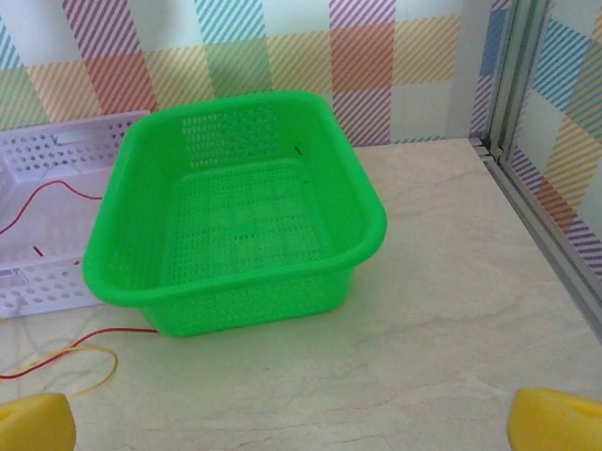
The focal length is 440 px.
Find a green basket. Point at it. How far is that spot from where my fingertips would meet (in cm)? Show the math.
Where the fingertips would meet: at (288, 413), depth ~ 9.3 cm
Green basket: at (241, 215), depth ~ 55.9 cm
Ahead = object depth - fingertip depth = 55.9 - 9.3 = 46.6 cm
Right of the fingertips ~ -5.4 cm
Down from the fingertips ~ -7.9 cm
Distance = sqrt(ahead**2 + right**2 + down**2) = sqrt(46.6**2 + (-5.4)**2 + (-7.9)**2) = 47.6 cm
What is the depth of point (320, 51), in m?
0.610
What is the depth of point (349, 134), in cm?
69.0
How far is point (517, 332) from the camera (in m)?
0.388
